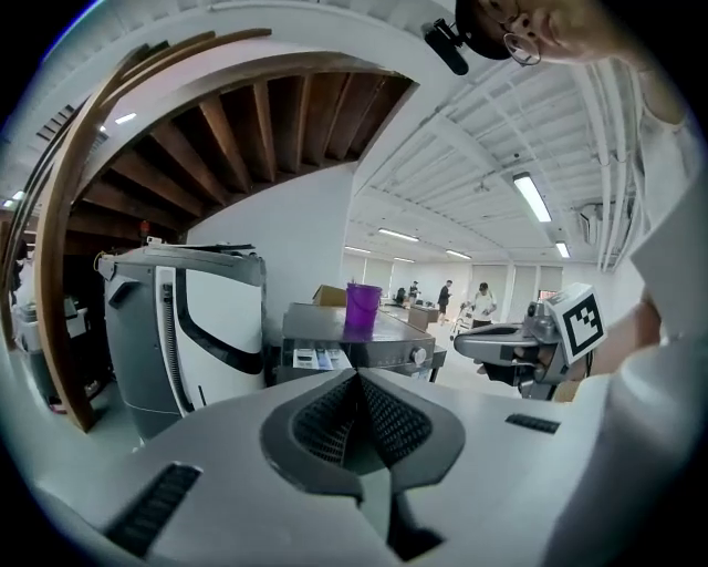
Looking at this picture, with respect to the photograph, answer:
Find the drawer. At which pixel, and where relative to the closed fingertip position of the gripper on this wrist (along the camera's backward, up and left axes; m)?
(313, 358), offset (-0.360, -0.166, 0.125)

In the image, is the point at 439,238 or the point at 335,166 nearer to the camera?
the point at 335,166

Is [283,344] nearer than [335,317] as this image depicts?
Yes

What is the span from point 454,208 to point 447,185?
0.777 meters

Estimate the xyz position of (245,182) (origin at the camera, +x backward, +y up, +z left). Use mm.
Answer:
(-1290, 985, 1030)

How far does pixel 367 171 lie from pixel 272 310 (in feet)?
6.626

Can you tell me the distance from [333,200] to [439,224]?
245.9cm

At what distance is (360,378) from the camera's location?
0.102 meters

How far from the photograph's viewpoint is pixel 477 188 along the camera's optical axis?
58.23 inches

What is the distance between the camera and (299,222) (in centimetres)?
173.2

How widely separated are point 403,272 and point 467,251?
2.302m

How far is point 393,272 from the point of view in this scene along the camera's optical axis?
5.930 meters

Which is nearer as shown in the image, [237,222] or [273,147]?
[273,147]

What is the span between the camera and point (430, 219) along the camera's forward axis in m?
3.066

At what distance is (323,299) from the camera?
4.808 feet

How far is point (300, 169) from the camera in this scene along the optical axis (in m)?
1.601

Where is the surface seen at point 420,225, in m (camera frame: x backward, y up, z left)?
(-3.669, 1.409, -1.611)

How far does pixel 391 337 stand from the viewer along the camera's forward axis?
23.83 inches
